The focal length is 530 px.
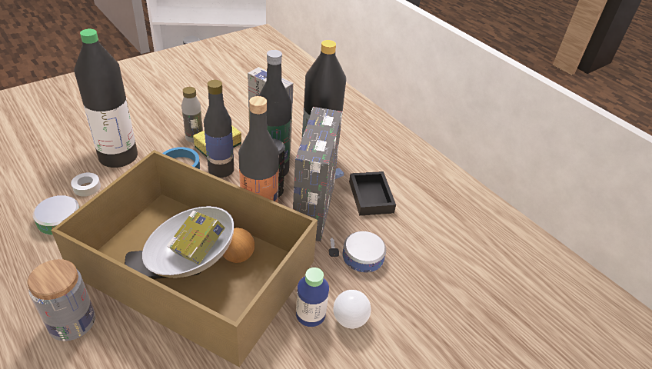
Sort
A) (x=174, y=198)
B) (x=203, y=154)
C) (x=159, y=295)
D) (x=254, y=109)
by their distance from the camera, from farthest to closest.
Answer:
(x=203, y=154)
(x=174, y=198)
(x=254, y=109)
(x=159, y=295)

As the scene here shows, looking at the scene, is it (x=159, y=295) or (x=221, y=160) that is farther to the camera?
(x=221, y=160)

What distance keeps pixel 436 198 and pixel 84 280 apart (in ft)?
2.467

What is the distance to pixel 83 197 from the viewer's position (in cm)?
113.6

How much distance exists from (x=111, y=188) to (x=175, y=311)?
0.949 ft

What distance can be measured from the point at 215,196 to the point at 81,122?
1.645ft

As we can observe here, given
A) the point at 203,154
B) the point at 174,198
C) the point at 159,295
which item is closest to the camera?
the point at 159,295

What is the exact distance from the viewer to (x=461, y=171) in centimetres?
129.8

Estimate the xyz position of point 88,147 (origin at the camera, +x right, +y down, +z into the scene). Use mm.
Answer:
(-563, -87, 1256)

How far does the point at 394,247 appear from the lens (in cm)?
109.6

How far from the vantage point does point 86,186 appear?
1.134 meters

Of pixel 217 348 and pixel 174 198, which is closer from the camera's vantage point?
pixel 217 348

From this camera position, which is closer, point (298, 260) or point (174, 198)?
point (298, 260)

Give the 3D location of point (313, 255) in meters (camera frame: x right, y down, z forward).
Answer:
(-0.025, 0.139, 1.035)

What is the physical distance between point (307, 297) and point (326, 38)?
3.009 feet

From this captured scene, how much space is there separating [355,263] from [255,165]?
0.270 m

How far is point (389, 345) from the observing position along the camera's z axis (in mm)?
927

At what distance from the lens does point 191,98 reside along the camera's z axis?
4.019ft

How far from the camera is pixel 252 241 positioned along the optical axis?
3.323ft

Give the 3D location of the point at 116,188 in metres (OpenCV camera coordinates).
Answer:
(-0.401, 0.008, 1.013)

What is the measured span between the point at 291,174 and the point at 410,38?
0.439 metres

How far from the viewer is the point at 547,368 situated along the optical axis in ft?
3.010

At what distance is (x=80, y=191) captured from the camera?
1.128 m
